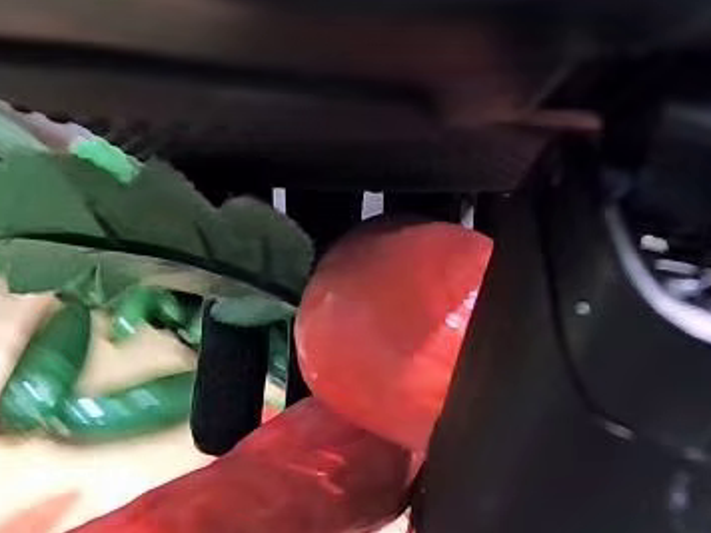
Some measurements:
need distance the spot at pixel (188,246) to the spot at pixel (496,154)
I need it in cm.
5.3 centimeters

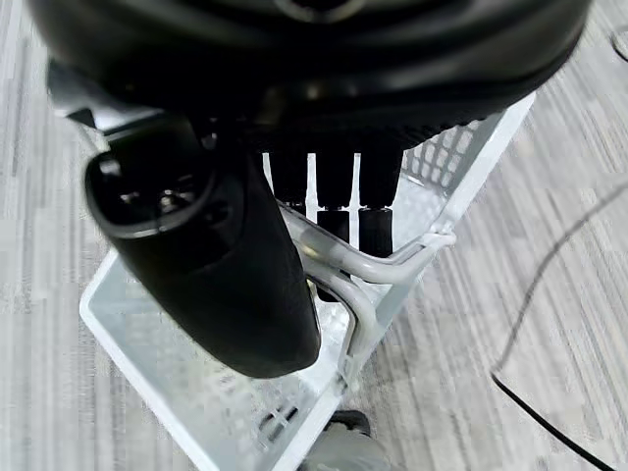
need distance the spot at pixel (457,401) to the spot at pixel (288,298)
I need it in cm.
61.4 centimeters

